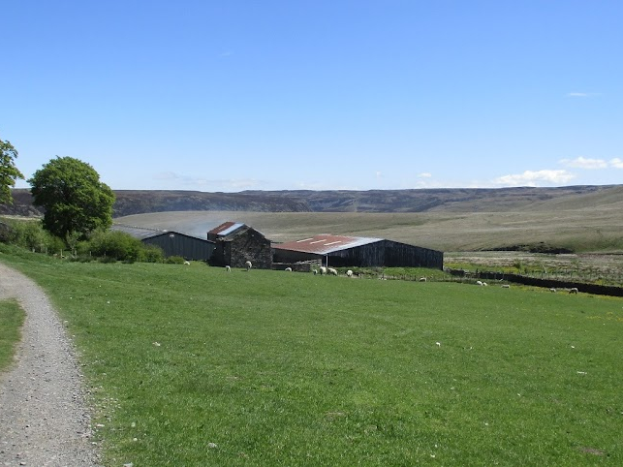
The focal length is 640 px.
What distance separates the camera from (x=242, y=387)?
1460 cm

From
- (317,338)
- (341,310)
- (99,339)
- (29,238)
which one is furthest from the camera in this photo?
(29,238)

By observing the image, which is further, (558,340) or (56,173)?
(56,173)

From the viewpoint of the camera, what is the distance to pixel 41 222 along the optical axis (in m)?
66.3

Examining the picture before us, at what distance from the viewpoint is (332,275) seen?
61.6m

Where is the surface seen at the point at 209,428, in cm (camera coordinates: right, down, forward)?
(-180, 345, 1124)

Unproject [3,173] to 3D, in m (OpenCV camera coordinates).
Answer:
(-26.20, -5.06, 53.24)

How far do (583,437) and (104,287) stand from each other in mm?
24729

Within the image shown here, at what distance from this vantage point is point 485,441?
12.8m

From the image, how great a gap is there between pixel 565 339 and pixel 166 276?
79.8ft

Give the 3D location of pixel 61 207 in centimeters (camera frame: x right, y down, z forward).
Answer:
(-2542, -260, 6395)

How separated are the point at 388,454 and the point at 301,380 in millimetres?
4955

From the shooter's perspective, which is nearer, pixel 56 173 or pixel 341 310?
pixel 341 310

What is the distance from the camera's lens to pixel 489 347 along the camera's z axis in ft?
81.7

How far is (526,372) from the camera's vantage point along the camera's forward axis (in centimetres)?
2083

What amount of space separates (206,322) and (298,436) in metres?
14.5

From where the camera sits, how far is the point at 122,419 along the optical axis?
11107 millimetres

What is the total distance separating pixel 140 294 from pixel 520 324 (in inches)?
786

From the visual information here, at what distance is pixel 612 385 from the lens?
2020 centimetres

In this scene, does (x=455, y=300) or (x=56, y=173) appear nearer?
(x=455, y=300)

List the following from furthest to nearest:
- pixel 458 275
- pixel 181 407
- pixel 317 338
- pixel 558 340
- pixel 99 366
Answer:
pixel 458 275 → pixel 558 340 → pixel 317 338 → pixel 99 366 → pixel 181 407

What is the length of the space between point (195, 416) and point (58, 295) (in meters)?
19.3

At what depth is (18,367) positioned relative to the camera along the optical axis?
14579 millimetres
